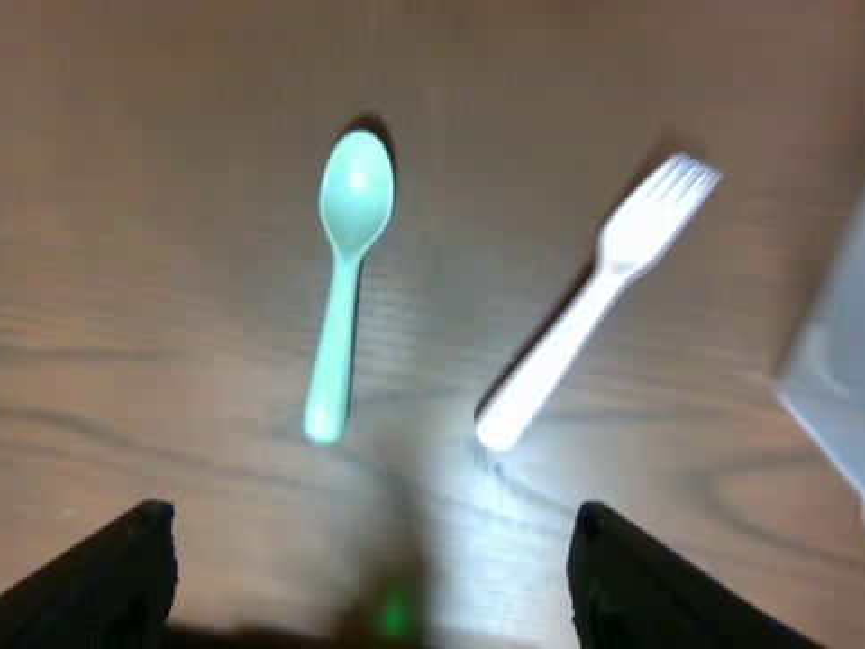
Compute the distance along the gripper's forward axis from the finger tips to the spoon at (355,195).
0.185 m ahead.
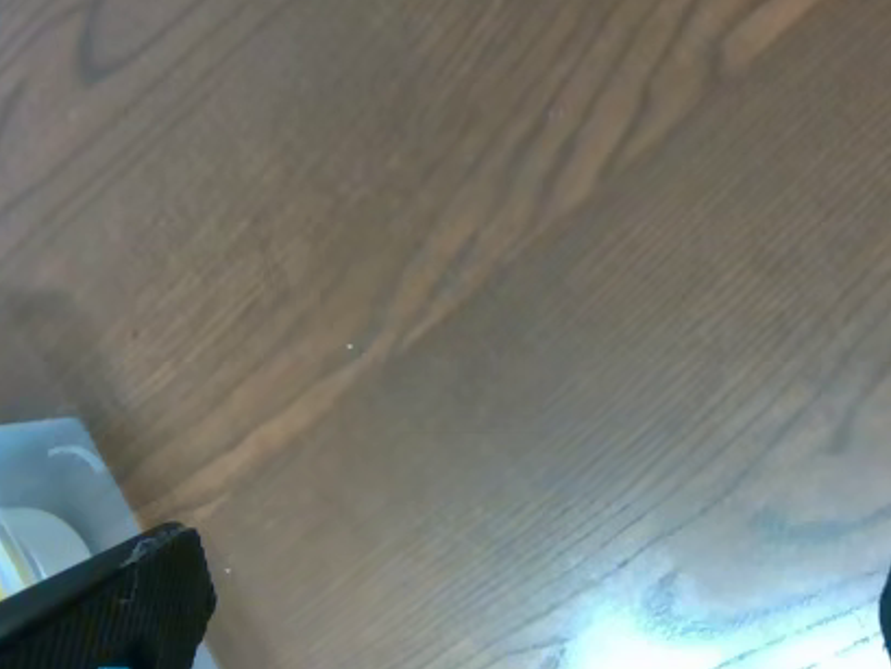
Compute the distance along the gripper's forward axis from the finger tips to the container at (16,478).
0.244 m ahead.
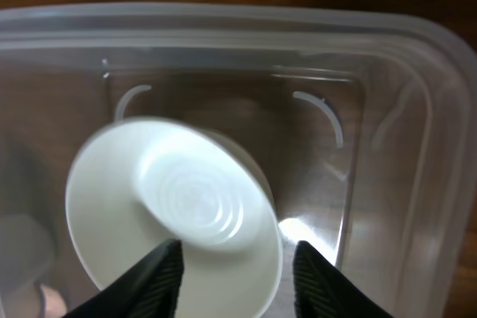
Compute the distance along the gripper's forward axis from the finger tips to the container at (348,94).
0.076 m ahead.
